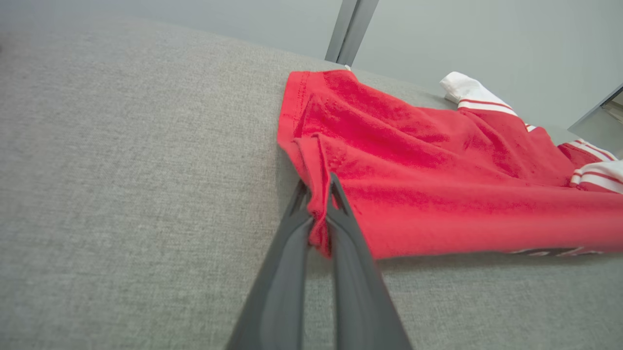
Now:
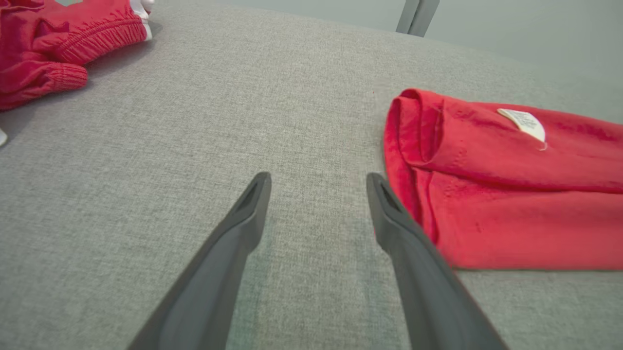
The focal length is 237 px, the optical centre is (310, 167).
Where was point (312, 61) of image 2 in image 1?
[205, 106]
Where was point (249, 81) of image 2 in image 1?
[105, 141]
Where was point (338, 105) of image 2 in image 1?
[229, 175]
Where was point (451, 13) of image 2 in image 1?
[380, 37]
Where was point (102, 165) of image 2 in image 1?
out of view
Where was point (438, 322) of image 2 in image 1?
on the gripper
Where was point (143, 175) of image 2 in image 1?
out of view
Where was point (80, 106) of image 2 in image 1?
out of view
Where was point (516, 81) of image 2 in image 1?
hidden
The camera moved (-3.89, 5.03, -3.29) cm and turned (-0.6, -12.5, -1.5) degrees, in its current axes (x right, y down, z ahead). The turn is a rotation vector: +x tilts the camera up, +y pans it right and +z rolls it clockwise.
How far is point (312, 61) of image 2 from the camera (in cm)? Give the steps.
Same point in image 1: (205, 106)
Lens distortion: small
With the camera's turn undone = (205, 106) rotated by (0.6, 12.5, 1.5) degrees = (264, 106)
Parallax in x = 264 - 312 = -48 px
Pixels from centre = 264 - 310 = -46 px
Depth = (focal length * move right - pixels from centre * move ahead) / parallax = (237 * (-3.89) - (-46) * (-3.29)) / (-48) = (-921.93 - 151.34) / (-48) = -1073.27 / (-48) = 22.4 cm
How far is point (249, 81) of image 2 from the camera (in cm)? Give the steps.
Same point in image 1: (105, 141)
Lens distortion: too large to triangulate
Depth by eye ~ 19.1 cm
